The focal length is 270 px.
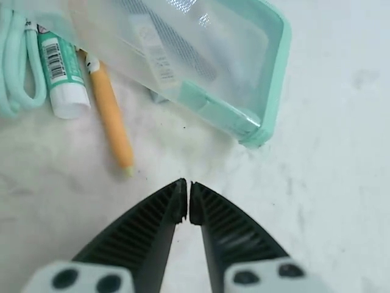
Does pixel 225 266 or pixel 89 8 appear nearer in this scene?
pixel 225 266

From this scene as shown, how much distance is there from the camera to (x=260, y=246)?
0.290 ft

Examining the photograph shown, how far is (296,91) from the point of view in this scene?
229mm

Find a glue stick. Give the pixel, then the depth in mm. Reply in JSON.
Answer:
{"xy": [58, 70], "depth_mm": 148}

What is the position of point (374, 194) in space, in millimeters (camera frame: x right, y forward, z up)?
(137, 219, -38)

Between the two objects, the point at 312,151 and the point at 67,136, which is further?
the point at 312,151

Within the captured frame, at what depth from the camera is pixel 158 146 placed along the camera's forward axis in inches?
6.73

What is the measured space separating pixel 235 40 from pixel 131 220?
17.3 cm

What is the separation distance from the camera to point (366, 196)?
0.707 feet

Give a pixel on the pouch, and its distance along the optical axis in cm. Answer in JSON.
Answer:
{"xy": [277, 67], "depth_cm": 18.6}

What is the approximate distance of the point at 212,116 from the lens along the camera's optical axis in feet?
0.535

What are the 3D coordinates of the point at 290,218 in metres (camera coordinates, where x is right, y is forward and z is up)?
(0.060, 0.186, -0.048)

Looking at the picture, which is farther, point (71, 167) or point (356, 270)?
point (356, 270)

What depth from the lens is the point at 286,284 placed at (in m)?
0.071

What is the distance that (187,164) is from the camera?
0.174 meters

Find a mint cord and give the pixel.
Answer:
(16, 67)

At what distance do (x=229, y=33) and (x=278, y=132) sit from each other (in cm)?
8.8

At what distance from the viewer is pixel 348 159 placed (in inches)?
8.78

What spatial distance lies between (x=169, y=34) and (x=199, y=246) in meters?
0.143

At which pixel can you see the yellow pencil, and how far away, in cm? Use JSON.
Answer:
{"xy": [111, 119], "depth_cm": 16.0}

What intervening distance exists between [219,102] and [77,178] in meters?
0.088
